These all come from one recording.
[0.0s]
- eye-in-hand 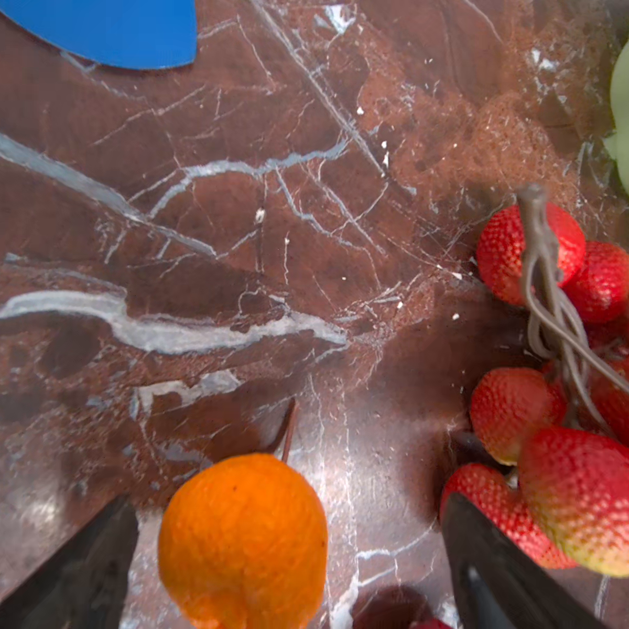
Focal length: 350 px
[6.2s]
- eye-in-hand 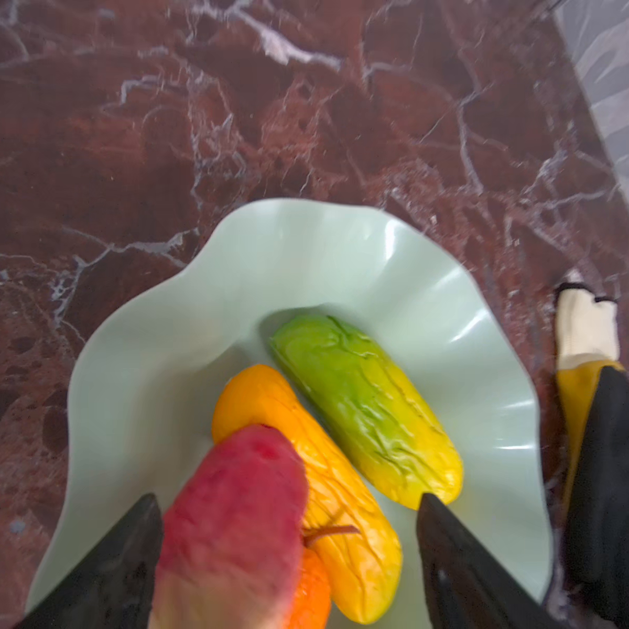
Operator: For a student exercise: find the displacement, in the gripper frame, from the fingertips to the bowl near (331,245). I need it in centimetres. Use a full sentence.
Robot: Reaching the bowl near (331,245) means the fingers travel 2.3 cm to the right, 3.9 cm up and 10.2 cm forward.
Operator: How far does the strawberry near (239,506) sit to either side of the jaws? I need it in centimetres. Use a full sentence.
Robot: Measured sideways from the fingers, the position of the strawberry near (239,506) is 1.4 cm to the left.
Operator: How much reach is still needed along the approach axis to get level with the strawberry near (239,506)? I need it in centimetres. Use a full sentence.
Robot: The remaining forward travel before the fingers are even with the strawberry near (239,506) is 1.2 cm.
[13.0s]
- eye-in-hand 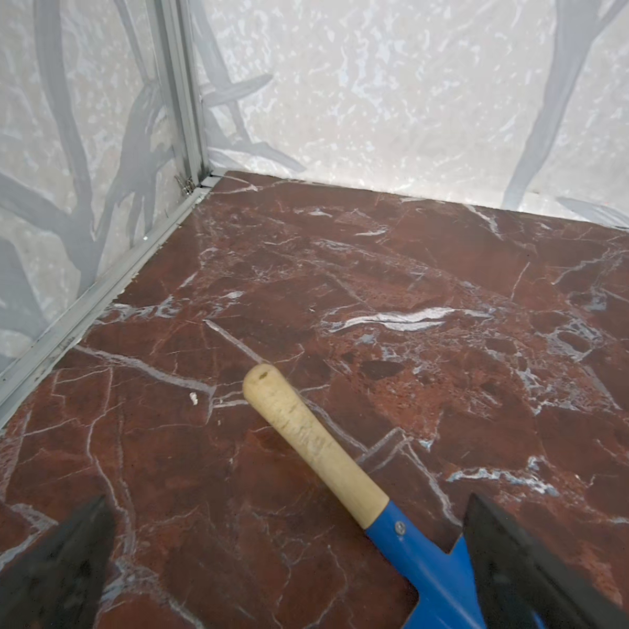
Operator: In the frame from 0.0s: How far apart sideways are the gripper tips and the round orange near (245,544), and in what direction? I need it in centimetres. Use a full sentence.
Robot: The left/right displacement of the round orange near (245,544) relative to the tool tip is 1.0 cm to the left.
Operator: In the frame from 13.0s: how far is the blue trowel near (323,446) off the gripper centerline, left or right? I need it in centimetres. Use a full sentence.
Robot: Taken left-right from the claw, the blue trowel near (323,446) is located 1.8 cm to the right.
